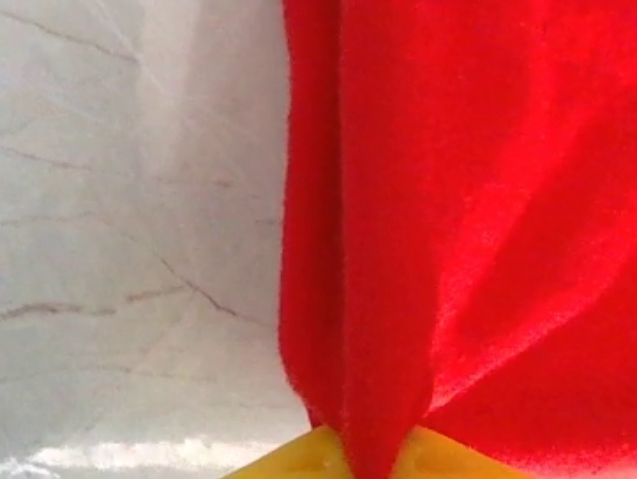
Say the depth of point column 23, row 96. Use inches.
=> 3.9 inches
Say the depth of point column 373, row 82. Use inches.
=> 3.7 inches
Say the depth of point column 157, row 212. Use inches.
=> 4.3 inches
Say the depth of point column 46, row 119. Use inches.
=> 4.0 inches
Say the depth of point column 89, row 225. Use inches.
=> 4.2 inches
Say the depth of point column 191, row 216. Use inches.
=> 4.4 inches
